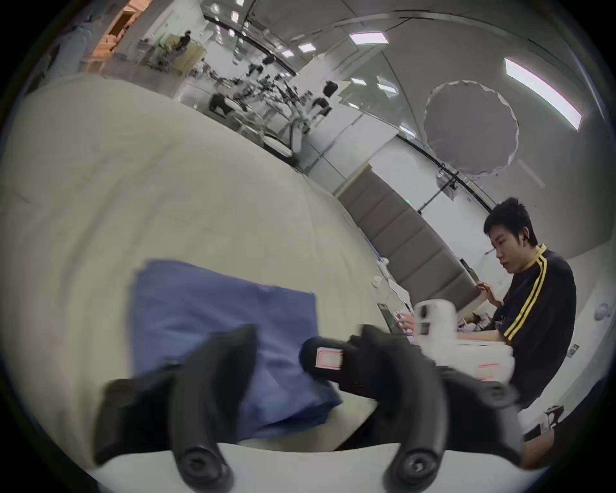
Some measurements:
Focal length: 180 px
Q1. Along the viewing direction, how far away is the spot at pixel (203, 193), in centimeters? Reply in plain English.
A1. 29 centimeters from the camera.

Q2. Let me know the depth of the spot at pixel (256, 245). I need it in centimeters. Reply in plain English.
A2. The camera is 32 centimeters from the spot at pixel (256, 245).

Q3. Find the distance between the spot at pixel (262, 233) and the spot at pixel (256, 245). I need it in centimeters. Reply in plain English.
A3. approx 5 centimeters

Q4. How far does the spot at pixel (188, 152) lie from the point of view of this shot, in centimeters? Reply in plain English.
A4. It's about 31 centimeters away.

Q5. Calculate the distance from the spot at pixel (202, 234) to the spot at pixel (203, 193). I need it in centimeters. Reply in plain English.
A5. Around 10 centimeters.

